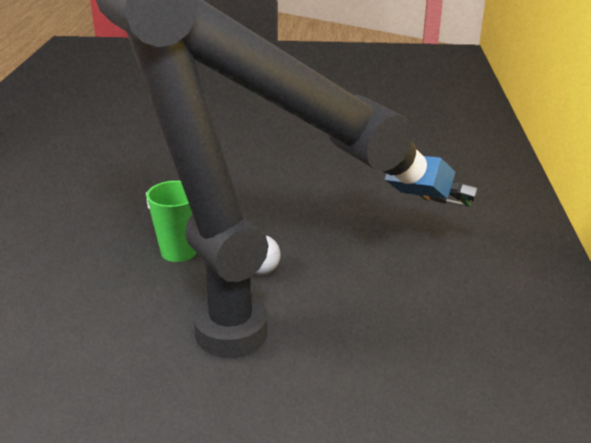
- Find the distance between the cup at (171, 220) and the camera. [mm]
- 970 mm
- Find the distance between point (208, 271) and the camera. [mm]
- 813 mm
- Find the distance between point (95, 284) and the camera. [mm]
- 969 mm
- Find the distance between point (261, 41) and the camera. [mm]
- 695 mm
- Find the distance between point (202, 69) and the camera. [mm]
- 1695 mm
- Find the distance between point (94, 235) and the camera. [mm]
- 1073 mm
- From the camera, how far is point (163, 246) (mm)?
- 1005 mm
